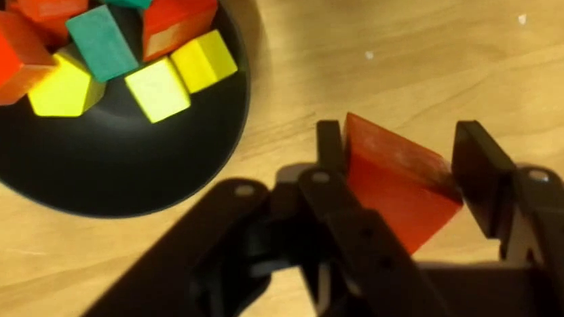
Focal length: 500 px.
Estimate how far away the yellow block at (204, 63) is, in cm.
29.2
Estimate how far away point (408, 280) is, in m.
0.081
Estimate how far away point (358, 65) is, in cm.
34.0
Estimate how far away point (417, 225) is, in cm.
15.6
